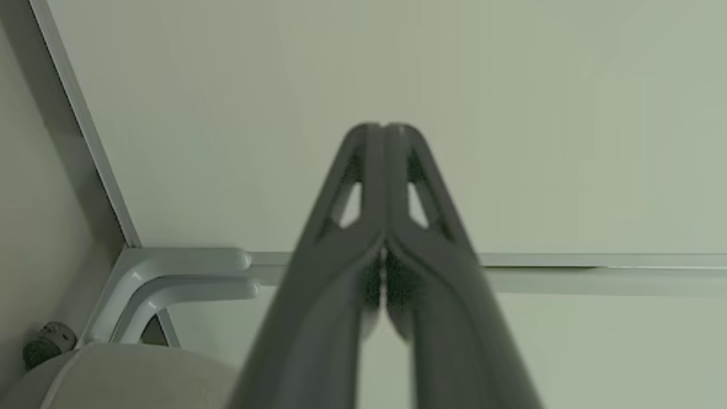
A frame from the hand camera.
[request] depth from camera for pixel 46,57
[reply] I'd say 0.813 m.
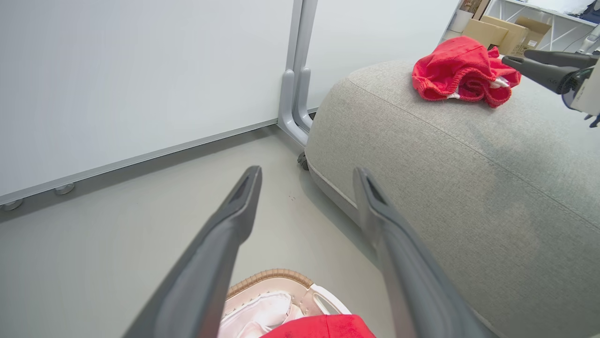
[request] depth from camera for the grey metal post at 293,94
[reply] I'd say 0.718 m.
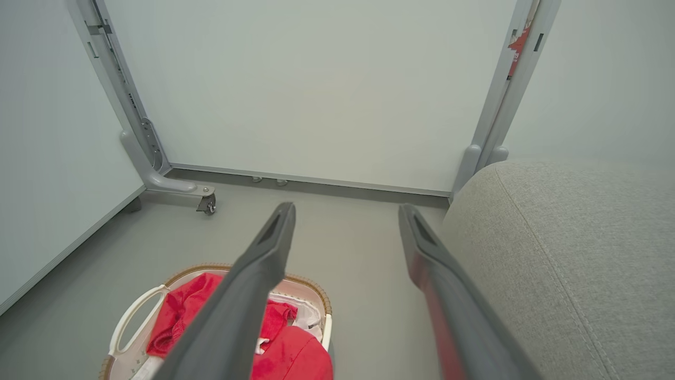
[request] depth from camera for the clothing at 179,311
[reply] I'd say 0.425 m.
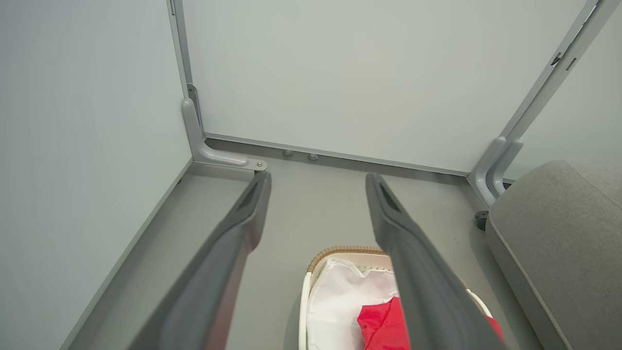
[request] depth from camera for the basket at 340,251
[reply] I'd say 0.436 m.
